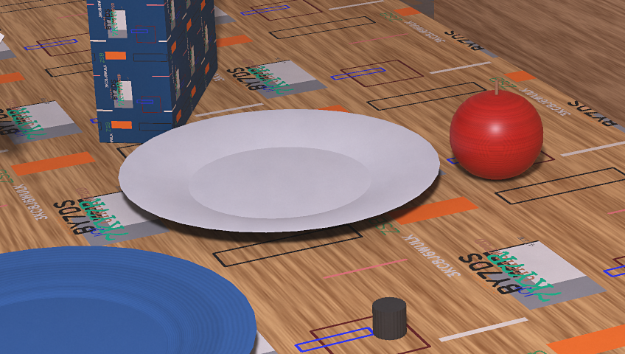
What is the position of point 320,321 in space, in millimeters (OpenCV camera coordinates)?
(5, 84, 965)

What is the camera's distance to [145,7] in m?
1.195

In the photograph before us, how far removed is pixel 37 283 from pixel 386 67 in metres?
0.464

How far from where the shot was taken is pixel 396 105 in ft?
4.242

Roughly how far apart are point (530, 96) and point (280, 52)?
23.8 cm

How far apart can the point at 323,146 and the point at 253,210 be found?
0.119m

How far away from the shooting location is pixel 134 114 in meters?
1.229

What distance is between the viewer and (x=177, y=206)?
110.0cm

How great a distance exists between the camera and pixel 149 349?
93.2 centimetres

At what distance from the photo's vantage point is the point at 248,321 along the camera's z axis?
0.938m

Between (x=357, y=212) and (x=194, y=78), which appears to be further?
(x=194, y=78)

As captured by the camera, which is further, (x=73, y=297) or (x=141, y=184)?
(x=141, y=184)

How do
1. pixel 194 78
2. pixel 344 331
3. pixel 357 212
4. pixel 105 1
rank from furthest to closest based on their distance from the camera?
pixel 194 78
pixel 105 1
pixel 357 212
pixel 344 331

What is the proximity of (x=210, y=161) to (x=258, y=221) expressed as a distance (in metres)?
0.129

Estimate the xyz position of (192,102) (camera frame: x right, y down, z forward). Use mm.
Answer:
(-94, -58, 1294)

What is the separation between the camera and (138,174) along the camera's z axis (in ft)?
3.762

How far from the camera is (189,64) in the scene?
127.8cm

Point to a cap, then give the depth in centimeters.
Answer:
[389, 318], 93.5 centimeters
